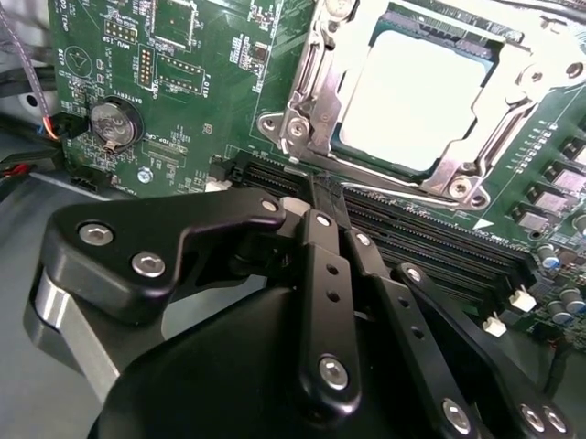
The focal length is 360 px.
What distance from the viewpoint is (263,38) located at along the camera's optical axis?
133mm

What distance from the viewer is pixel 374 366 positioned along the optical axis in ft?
0.267

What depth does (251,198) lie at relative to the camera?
4.53 inches

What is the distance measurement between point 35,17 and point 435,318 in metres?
0.202

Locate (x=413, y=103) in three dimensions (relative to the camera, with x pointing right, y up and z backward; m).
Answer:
(0.043, 0.040, -0.129)

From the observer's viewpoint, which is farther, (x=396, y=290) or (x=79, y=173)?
(x=79, y=173)

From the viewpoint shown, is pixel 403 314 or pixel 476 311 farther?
pixel 476 311

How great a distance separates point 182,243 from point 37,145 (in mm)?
159

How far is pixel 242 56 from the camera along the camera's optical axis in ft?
0.452

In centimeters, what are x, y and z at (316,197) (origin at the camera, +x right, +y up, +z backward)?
(0.9, 0.8, -14.0)

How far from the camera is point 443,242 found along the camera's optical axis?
16.8 cm

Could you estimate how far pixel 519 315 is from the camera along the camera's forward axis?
0.160 m

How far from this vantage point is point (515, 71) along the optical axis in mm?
119

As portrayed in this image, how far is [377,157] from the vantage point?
143 mm

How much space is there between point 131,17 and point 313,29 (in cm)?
7.1

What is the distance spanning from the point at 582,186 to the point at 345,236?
99 millimetres

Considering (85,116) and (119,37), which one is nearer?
(119,37)

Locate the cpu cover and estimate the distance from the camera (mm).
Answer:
(494, 137), 133 mm
